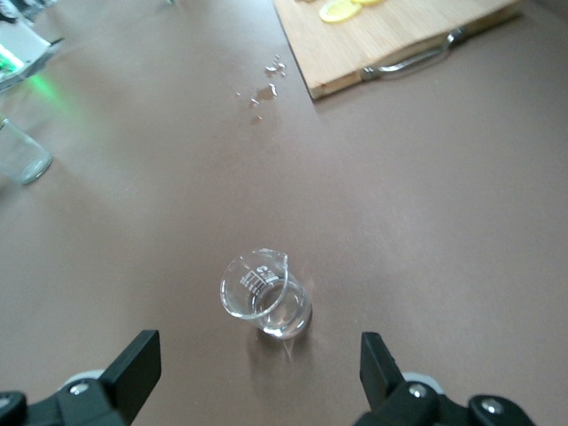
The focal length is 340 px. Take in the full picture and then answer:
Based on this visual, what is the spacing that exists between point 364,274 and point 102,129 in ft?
1.709

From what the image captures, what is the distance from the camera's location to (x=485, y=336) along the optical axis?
0.212 meters

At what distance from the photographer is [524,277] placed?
8.78 inches

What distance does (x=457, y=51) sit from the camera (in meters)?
0.370

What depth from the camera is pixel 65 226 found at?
0.450 meters

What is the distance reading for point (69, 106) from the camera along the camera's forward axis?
0.691 metres

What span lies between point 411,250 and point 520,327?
83 millimetres

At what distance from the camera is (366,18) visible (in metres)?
0.443

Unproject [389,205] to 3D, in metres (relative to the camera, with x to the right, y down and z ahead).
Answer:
(0.087, -0.008, 0.291)

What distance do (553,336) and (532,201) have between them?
0.099m

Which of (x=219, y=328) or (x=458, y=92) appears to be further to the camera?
(x=458, y=92)

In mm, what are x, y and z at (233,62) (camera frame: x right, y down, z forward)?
(-84, -242, 544)

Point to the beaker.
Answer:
[265,295]

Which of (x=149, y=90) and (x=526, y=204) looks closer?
(x=526, y=204)

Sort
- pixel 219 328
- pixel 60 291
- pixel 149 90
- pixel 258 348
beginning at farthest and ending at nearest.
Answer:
pixel 149 90
pixel 60 291
pixel 219 328
pixel 258 348

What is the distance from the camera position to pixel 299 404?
0.749ft

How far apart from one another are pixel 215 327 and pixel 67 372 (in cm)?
15.3

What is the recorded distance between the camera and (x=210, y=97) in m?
0.507
